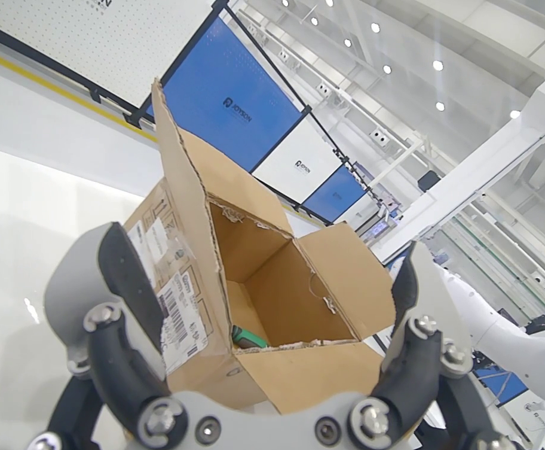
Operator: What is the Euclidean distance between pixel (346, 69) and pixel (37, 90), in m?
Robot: around 7.333 m
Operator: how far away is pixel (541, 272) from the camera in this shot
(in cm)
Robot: around 631.3 cm
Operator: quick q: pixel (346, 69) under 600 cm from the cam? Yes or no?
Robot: no
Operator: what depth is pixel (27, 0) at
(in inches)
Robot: around 58.3 in
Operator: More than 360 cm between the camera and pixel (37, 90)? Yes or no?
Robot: no
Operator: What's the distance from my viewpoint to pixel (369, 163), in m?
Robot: around 7.290 m
